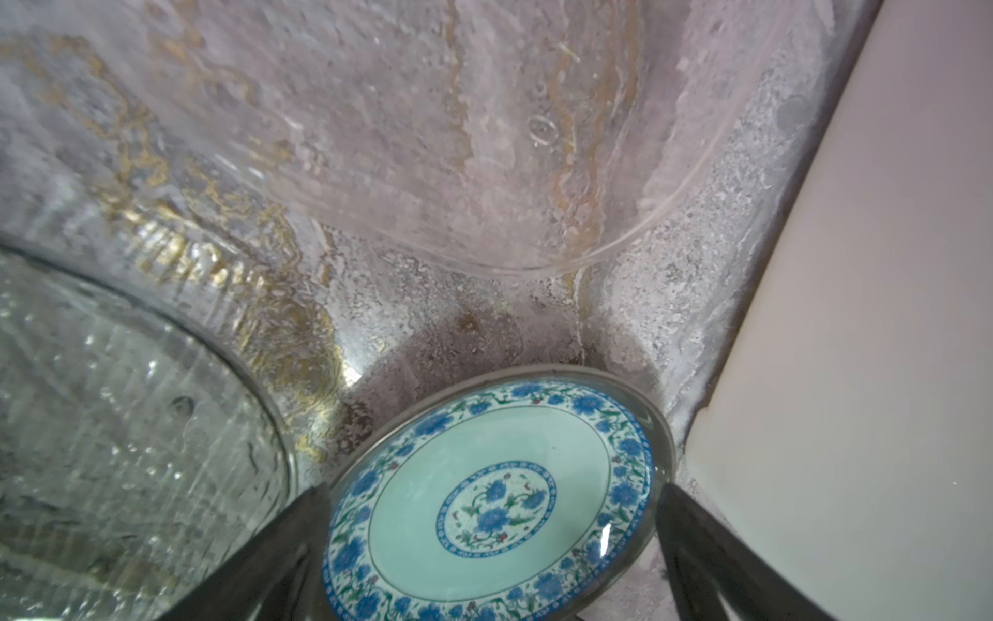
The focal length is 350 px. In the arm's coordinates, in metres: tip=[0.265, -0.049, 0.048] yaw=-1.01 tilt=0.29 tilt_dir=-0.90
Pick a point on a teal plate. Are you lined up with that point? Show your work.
Teal plate: pixel (430, 537)
Going straight down, the gripper lands at: (461, 417)
Gap right in the picture ~ -0.015 m
Gap up in the picture ~ -0.058 m
Picture right, in the arm's axes = (cos(yaw), sin(yaw)) = (cos(-1.01), sin(-1.01)) = (0.532, -0.847)
Picture up, in the arm's axes = (-sin(yaw), cos(yaw)) = (0.847, 0.532)
Move = gap right * picture right + gap up * picture up = -0.015 * (0.532, -0.847) + (-0.058) * (0.847, 0.532) = (-0.057, -0.018) m
New position = tip + move = (0.265, -0.049) + (-0.057, -0.018) = (0.208, -0.067) m
Distance to move = sqrt((-0.057)**2 + (-0.018)**2) = 0.060 m
Lined up (within 0.02 m)? 0.060 >= 0.02, so no
